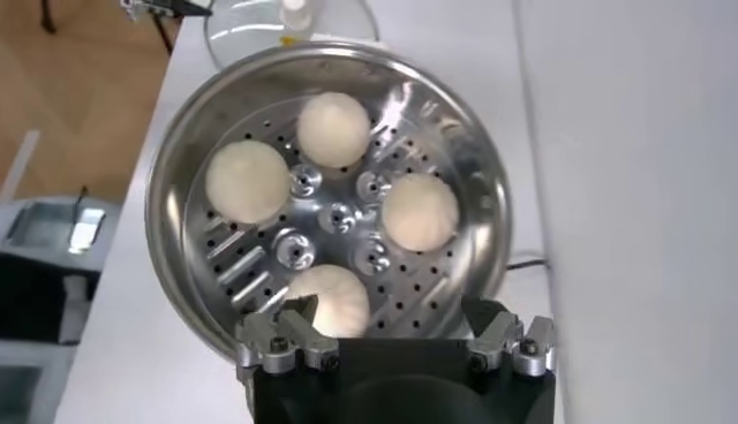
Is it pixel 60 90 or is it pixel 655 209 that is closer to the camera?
pixel 655 209

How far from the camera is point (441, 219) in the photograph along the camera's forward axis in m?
0.345

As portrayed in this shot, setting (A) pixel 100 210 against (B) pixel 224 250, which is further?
(A) pixel 100 210

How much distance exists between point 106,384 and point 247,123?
33.0 cm

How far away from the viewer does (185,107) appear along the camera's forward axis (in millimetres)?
307

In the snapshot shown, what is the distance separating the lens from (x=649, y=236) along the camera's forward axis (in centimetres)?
39.1

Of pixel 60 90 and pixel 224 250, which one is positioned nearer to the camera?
pixel 224 250

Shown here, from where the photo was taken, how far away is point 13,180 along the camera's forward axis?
47.81 inches

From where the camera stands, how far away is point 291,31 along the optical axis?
60.9 cm

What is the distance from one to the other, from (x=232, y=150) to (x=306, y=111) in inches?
3.29

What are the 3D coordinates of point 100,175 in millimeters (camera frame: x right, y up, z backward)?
(-917, 128, -1259)

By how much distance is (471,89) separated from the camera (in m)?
0.646

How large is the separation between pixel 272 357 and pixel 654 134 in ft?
1.471

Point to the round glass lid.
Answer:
(288,17)

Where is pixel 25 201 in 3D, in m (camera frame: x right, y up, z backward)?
(-0.900, 0.033, -0.970)

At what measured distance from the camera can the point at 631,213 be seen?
418mm

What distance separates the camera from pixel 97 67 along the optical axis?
1.402 metres

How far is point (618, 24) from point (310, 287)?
493mm
